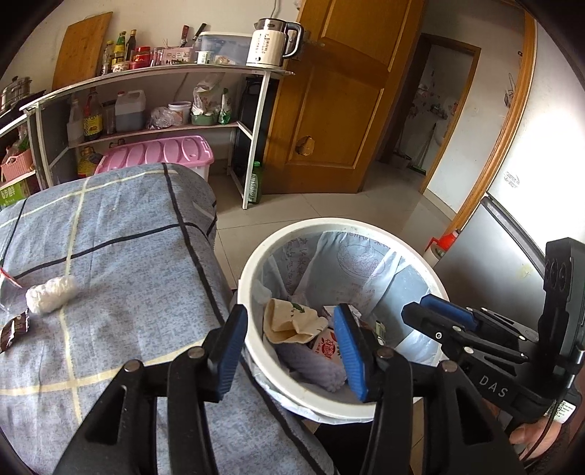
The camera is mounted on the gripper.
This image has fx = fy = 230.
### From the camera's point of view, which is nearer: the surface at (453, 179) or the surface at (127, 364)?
the surface at (127, 364)

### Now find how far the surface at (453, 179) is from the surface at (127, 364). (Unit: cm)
about 258.1 centimeters

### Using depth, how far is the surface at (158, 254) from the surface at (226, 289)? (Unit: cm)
about 8.3 centimeters

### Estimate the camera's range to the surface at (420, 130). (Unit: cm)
about 254.2 centimeters

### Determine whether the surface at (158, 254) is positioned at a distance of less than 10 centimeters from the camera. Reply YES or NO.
NO

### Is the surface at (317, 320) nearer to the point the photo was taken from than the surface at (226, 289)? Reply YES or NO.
NO

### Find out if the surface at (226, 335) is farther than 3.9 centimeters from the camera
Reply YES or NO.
YES

